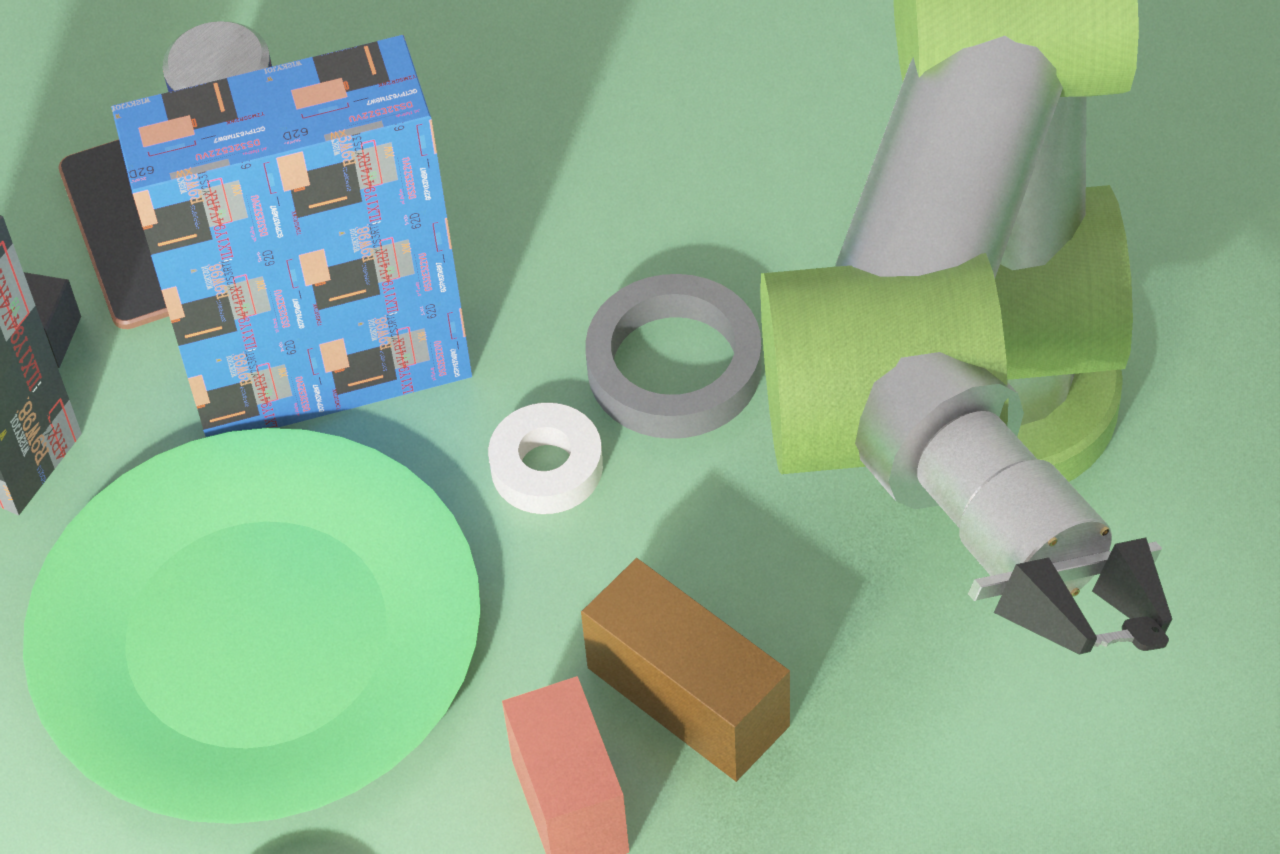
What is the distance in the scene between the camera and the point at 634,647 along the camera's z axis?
5.155 ft

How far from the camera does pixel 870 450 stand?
1449 millimetres

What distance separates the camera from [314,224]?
1602mm

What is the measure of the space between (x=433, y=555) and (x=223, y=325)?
181mm

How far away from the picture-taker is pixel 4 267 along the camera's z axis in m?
1.594

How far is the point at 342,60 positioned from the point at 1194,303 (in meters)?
0.555

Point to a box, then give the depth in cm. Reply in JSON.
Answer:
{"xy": [299, 236], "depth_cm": 160.6}

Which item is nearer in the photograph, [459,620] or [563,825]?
[563,825]

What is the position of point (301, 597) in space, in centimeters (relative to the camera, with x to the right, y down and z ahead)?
(-19.8, 10.0, 167.0)

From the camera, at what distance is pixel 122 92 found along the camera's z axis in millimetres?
1905

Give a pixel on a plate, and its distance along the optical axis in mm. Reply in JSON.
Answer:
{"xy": [251, 625], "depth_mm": 1660}

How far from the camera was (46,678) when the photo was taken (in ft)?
5.346

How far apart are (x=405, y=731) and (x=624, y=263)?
363mm

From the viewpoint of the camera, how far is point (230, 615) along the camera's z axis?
1.665m

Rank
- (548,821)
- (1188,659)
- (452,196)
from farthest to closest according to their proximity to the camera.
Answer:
(452,196), (1188,659), (548,821)

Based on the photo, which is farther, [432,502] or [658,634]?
[432,502]

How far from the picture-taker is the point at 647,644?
61.88 inches

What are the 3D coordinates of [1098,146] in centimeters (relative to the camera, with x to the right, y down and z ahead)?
(29.6, -18.1, 184.2)

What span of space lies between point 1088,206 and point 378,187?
397 millimetres
